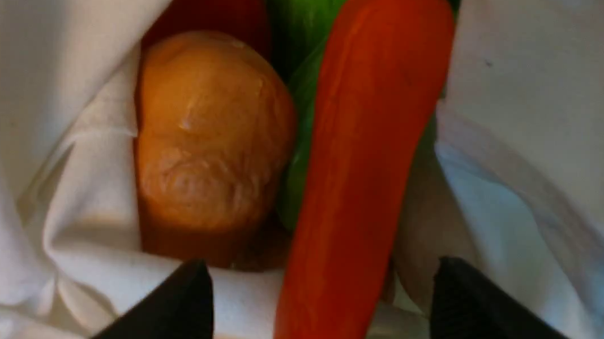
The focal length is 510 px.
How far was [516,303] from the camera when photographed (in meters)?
0.09

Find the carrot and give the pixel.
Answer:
[366, 158]

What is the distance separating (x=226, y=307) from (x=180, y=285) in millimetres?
51

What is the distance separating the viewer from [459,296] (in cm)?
9.9

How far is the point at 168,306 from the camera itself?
0.301 ft

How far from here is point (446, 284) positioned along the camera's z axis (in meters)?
0.11

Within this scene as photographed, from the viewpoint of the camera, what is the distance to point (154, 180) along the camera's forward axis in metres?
0.15

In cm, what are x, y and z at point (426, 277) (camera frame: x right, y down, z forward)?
(3.8, 3.3, 15.7)

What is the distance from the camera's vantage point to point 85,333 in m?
0.15

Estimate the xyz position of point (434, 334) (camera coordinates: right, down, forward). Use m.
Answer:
(0.030, 0.037, 0.115)

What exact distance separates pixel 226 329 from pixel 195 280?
5.1cm

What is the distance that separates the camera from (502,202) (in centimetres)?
13.8

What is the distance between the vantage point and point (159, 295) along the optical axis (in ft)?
0.31
